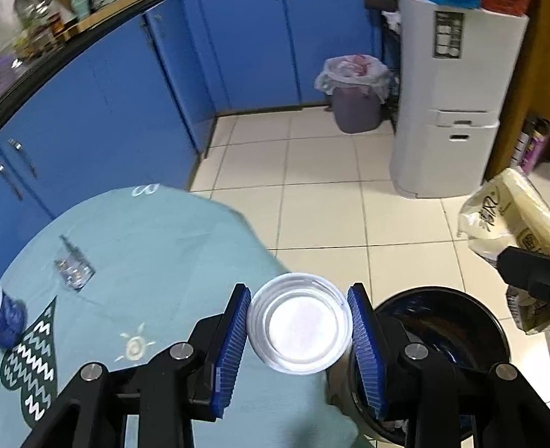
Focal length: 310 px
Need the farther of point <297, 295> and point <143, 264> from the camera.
Point <143, 264>.
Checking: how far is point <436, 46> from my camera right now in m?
Around 0.592 m.
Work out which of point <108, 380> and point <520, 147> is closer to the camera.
Point <108, 380>.
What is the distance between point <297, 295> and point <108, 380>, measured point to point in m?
Around 0.079 m.
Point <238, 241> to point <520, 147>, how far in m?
Around 1.107 m.
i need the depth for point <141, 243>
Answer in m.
Around 0.334 m.
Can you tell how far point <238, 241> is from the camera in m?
Around 0.306 m.
